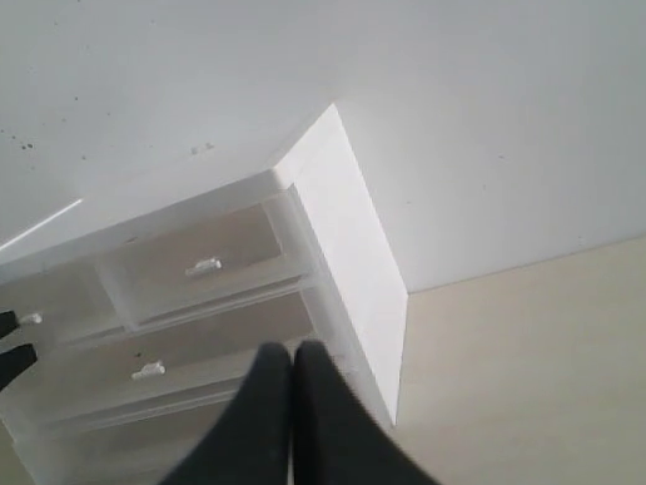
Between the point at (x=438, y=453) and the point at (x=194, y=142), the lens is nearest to the point at (x=438, y=453).
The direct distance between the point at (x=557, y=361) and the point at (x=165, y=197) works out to 0.349 m.
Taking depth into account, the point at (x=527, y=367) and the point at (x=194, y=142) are 0.418 m apart.
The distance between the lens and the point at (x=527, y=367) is 0.530 m.
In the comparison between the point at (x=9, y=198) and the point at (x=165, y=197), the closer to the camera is the point at (x=165, y=197).
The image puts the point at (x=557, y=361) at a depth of 0.525 m.
